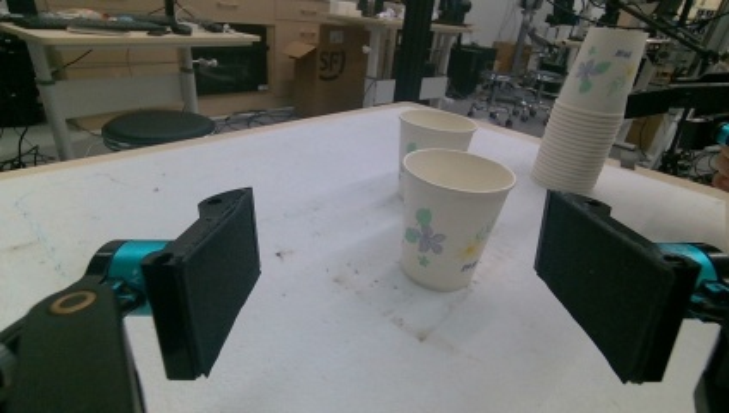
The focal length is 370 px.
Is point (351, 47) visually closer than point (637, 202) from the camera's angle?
No

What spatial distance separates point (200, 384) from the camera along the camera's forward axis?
180 mm

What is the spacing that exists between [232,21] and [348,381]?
2.766m

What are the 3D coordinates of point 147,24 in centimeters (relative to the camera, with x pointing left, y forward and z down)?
(80.6, 137.0, -67.1)

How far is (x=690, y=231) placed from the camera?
14.99 inches

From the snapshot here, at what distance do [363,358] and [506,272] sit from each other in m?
0.140

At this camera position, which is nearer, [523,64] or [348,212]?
[348,212]

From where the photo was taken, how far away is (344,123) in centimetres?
59.2

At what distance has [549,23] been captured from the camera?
136.73 inches

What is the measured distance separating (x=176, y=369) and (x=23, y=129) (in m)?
2.760

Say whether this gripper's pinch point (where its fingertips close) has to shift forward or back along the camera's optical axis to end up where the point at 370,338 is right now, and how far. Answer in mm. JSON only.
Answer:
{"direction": "forward", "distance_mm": 103}

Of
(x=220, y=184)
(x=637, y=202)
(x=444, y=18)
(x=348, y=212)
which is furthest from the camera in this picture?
(x=444, y=18)

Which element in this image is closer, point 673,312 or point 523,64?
point 673,312

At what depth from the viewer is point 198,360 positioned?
0.245ft

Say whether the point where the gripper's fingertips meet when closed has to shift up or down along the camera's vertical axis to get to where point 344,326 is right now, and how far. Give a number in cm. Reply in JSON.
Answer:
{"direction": "down", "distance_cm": 6.4}

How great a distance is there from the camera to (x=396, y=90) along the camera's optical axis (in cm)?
155.6

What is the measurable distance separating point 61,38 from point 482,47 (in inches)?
129.66

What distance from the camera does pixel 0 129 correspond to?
2.047 m

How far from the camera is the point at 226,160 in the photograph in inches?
16.44

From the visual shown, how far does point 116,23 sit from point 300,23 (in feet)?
5.458

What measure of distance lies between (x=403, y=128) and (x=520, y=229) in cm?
14.4

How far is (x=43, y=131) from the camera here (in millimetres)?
2013

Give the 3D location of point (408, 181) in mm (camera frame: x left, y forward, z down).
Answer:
(-28, 237, -16)

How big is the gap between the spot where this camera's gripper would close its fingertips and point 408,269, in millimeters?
159

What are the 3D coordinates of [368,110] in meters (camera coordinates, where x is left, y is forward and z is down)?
(-0.007, 0.671, -0.171)

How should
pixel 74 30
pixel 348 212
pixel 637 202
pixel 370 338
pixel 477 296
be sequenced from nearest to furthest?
pixel 370 338 → pixel 477 296 → pixel 348 212 → pixel 637 202 → pixel 74 30

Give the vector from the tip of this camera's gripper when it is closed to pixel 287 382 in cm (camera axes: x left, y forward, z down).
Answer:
(4.8, 7.2, 8.1)
